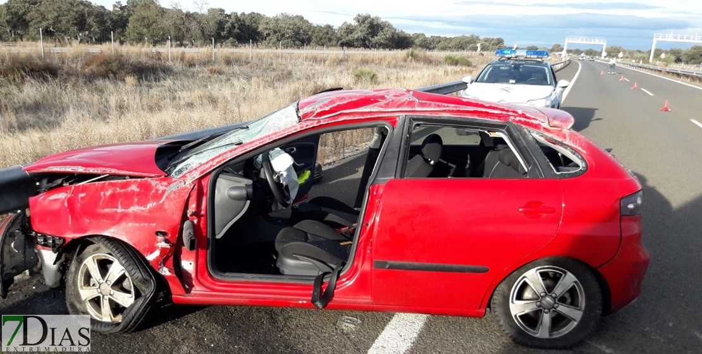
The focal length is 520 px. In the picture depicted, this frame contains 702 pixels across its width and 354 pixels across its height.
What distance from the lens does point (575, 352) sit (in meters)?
3.08

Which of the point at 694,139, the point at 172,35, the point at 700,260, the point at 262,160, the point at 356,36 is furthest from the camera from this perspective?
the point at 356,36

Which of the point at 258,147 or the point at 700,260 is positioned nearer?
the point at 258,147

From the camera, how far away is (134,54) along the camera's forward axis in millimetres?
21578

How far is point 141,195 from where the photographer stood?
3.03 metres

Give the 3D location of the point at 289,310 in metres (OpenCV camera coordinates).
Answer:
(-0.41, 0.89, 3.50)

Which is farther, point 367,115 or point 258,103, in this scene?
point 258,103

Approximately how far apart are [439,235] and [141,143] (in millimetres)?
2426

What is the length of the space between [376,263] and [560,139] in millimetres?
1352

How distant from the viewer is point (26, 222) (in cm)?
326

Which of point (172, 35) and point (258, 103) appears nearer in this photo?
point (258, 103)

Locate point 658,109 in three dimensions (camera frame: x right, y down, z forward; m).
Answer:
(9.66, -2.14, 16.48)

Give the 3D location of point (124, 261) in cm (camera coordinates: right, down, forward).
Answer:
(-129, 48, 299)

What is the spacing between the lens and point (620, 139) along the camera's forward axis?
10391 millimetres

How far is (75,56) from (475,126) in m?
20.1

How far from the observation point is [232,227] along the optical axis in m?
3.73

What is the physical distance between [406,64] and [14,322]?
3060cm

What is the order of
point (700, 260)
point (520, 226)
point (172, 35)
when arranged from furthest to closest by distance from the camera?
1. point (172, 35)
2. point (700, 260)
3. point (520, 226)

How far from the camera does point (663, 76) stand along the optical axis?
39156mm

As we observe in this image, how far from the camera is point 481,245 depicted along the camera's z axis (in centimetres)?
292

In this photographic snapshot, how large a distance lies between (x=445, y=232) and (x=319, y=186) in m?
3.52

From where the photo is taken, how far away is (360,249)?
9.93 feet

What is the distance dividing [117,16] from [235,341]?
43.3 metres
